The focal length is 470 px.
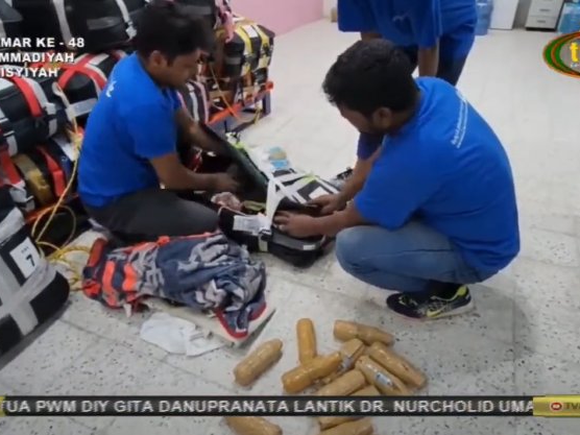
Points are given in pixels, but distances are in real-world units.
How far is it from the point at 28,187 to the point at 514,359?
1.69 meters

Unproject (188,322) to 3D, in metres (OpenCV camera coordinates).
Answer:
(-0.32, 0.33, 1.45)

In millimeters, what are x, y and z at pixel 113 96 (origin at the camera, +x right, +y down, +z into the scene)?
(-540, -370, 1432)

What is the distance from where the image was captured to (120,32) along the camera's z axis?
6.17 ft

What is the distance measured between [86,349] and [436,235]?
3.57 ft

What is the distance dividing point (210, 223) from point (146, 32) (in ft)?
2.13

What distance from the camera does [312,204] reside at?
1.73m

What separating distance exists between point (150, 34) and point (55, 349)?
969 mm

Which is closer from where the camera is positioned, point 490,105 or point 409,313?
point 409,313

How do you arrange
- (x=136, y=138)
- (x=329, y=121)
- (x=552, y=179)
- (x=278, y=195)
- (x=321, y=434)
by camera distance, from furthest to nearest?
(x=329, y=121) → (x=552, y=179) → (x=278, y=195) → (x=136, y=138) → (x=321, y=434)

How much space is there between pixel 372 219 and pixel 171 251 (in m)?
0.66

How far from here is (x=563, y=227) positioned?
6.28ft

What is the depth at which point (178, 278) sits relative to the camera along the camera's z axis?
4.76 ft

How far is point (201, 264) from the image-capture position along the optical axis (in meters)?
1.47

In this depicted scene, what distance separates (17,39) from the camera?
1.79 meters

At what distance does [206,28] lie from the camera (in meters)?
1.39

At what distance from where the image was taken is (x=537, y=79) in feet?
11.6

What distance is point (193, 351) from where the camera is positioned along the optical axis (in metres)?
1.38

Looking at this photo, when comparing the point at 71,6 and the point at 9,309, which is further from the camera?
the point at 71,6

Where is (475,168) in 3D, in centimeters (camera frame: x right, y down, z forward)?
(46, -12, 115)

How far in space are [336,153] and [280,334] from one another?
1282 millimetres

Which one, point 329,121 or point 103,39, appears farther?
point 329,121

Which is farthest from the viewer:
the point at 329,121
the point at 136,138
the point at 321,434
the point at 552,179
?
the point at 329,121
